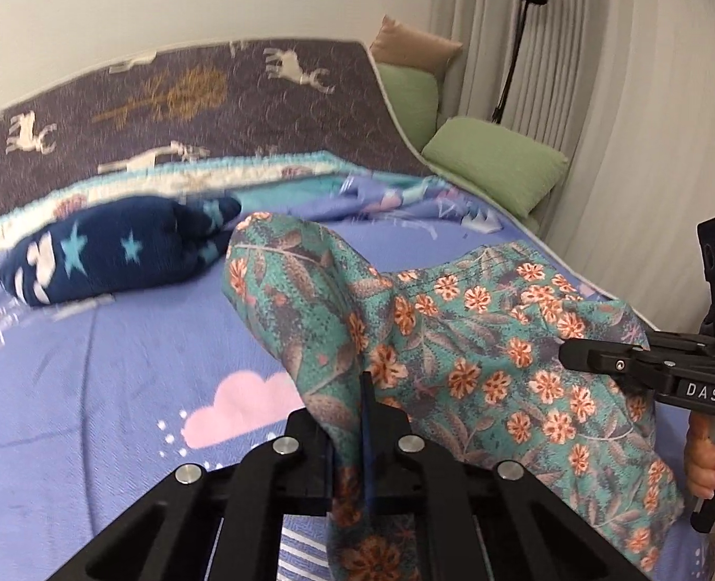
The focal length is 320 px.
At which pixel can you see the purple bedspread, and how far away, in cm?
(92, 379), 16.6 cm

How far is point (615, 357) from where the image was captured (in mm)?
127

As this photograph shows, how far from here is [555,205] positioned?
101.5 cm

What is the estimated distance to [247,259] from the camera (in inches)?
4.13

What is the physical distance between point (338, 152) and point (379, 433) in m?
0.910

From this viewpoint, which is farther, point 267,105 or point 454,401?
point 267,105

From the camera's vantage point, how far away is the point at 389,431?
8.2cm

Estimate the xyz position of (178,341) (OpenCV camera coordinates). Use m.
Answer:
(-0.137, 0.038, 0.217)

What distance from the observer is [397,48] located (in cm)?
102.8

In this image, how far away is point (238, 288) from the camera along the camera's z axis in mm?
105

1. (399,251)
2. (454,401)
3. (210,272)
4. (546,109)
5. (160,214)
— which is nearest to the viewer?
(454,401)

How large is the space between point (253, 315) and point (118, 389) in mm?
155

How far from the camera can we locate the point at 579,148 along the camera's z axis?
2.821ft

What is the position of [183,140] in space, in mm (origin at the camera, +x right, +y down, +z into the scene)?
(-462, -410, 703)

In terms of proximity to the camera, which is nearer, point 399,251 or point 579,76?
point 399,251

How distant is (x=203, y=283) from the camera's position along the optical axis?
11.15 inches

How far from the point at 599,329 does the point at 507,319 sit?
60 mm

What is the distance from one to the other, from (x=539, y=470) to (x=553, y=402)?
4.0 cm
